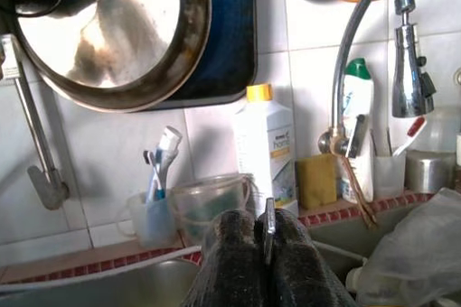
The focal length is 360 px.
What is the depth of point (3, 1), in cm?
41.1
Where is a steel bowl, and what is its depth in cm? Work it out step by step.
Position in the image: (119, 46)
Edge pixels: (23, 47), (203, 47)
Size in pixels = 203 - 23 = 180 px
Physical size ≈ 24.1 cm
Distance = focal length · physical size / size in pixels = 360 · 24.1 / 180 = 48.2 cm
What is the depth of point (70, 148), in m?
0.57
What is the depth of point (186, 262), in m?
0.55
